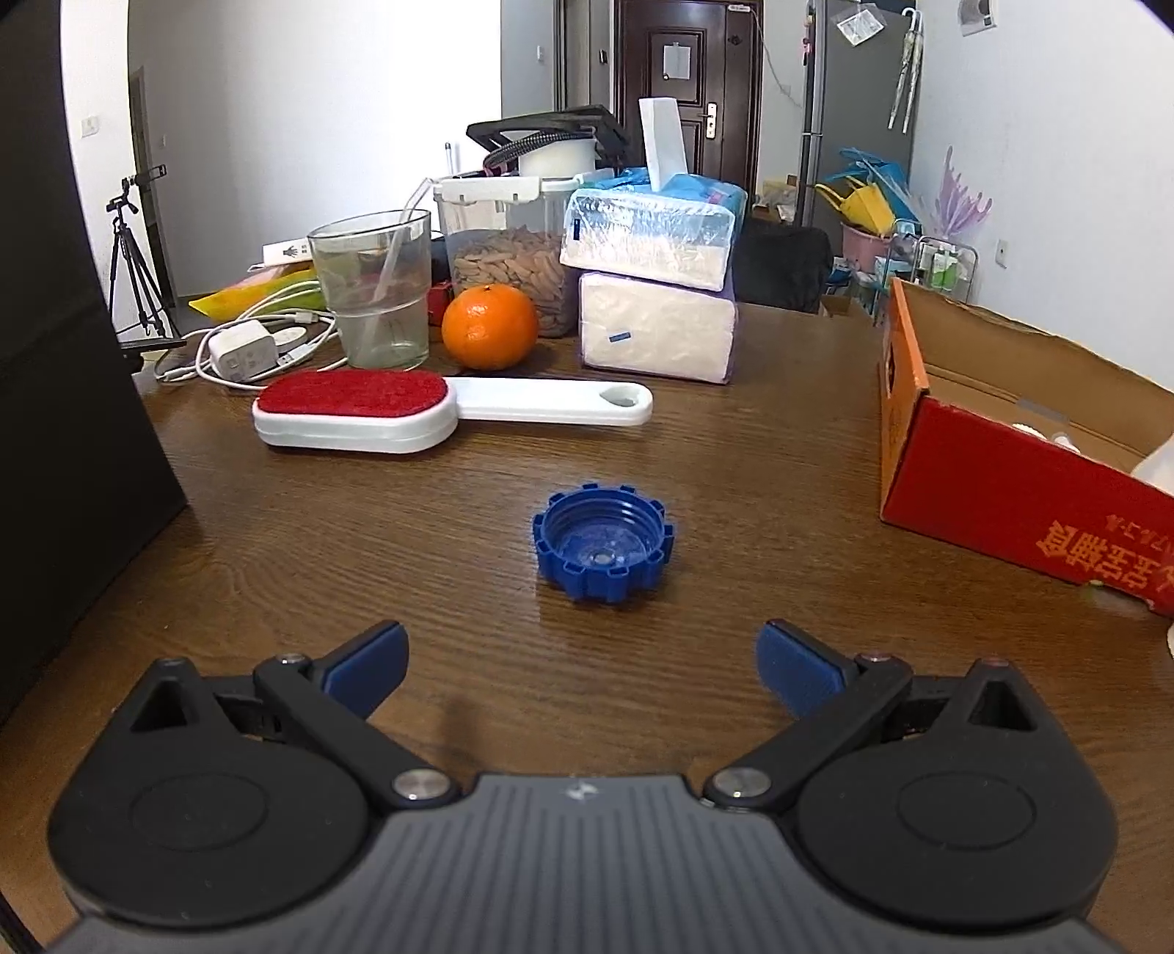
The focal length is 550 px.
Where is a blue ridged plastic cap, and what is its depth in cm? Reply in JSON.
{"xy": [601, 541], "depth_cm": 22.7}
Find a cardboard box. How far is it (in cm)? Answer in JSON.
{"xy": [963, 372], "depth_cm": 36.7}
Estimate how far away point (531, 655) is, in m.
0.189
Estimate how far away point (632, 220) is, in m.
0.297
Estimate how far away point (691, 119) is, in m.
3.664
